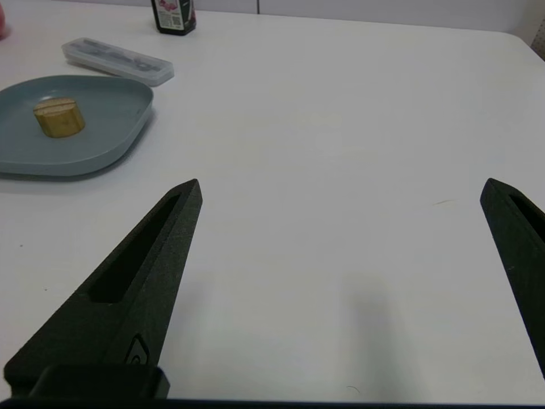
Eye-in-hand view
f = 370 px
**How far is the small tan striped cylinder located at [58, 116] from me, looking through this camera? Use cm.**
31.6

**From where the camera stands, is the spot at pixel [304, 380] or the grey-blue dish located at [107, 107] closer?**
spot at pixel [304, 380]

**depth from camera for the spot at pixel [15, 113]
Use cm.**
34.4

**Measured from the camera, is the spot at pixel [268, 24] farther than the spot at pixel [109, 119]? (yes/no)**
yes

